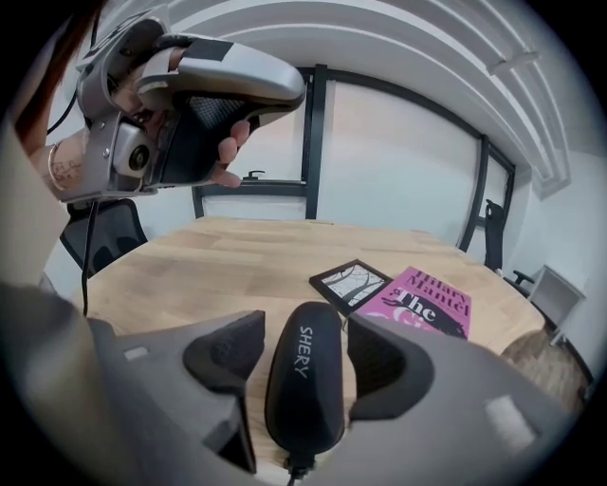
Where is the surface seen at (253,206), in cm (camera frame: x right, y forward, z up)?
(-39.1, 104.1, 27.6)

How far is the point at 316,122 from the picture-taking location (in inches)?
29.18

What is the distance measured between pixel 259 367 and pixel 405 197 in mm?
1335

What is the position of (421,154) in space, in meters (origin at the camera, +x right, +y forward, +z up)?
(0.938, 0.855, 0.712)

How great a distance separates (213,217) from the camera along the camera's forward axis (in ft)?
2.35

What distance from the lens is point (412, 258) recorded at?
0.40m

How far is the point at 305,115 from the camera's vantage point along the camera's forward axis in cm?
78.0

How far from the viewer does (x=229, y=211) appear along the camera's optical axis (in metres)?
1.06

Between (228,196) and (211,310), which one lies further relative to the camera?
(228,196)

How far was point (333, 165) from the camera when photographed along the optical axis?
0.93 metres

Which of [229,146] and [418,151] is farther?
[418,151]

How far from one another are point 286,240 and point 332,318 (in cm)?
35.5

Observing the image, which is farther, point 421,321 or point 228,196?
point 228,196

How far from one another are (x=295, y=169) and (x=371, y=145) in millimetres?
579

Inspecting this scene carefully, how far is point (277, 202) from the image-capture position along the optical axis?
1029 mm

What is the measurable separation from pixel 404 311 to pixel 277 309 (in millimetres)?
196

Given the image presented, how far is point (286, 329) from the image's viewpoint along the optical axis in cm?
14.1
